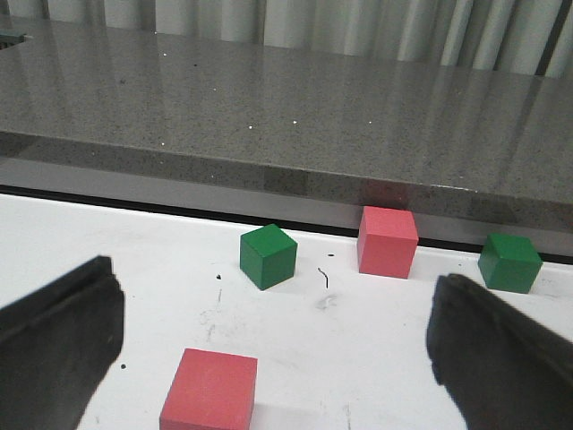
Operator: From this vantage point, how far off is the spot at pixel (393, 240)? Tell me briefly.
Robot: The depth of the spot at pixel (393, 240) is 0.508 m.
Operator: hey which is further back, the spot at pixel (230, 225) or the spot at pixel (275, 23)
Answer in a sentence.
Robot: Seen from the camera, of the spot at pixel (230, 225) and the spot at pixel (275, 23) the further one is the spot at pixel (275, 23).
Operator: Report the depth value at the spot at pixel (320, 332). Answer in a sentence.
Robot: The spot at pixel (320, 332) appears at a camera distance of 0.455 m.
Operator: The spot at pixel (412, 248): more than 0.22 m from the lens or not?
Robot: Yes.
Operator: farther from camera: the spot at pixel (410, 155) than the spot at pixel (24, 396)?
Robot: Yes.
